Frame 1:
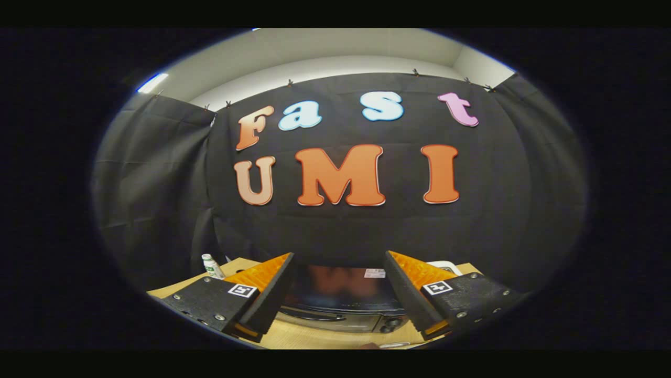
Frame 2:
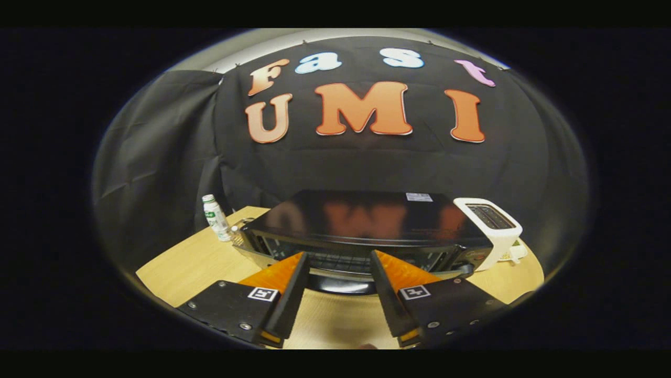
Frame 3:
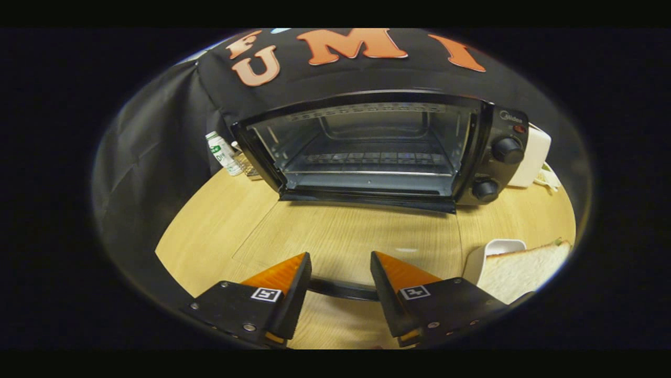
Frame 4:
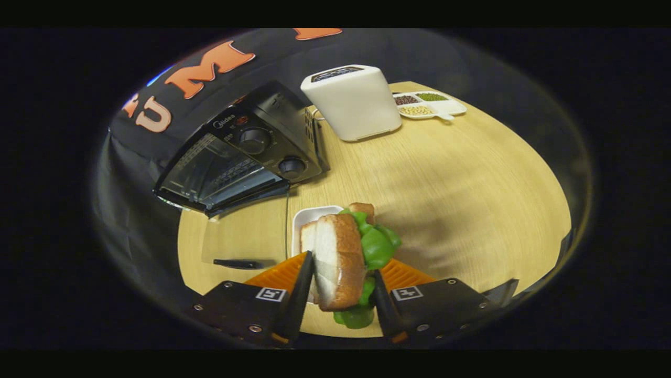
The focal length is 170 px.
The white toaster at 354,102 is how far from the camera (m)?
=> around 0.215 metres
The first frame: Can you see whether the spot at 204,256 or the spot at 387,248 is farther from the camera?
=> the spot at 387,248
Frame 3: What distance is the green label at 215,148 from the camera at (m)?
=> around 0.416 metres
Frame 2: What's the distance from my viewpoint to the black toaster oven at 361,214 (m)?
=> around 0.272 metres
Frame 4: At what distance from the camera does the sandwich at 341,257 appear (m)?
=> around 0.100 metres
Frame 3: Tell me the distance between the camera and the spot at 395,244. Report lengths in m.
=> around 0.210 metres
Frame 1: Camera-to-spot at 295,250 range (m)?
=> around 0.785 metres
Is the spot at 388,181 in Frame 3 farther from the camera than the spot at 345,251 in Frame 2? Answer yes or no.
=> yes
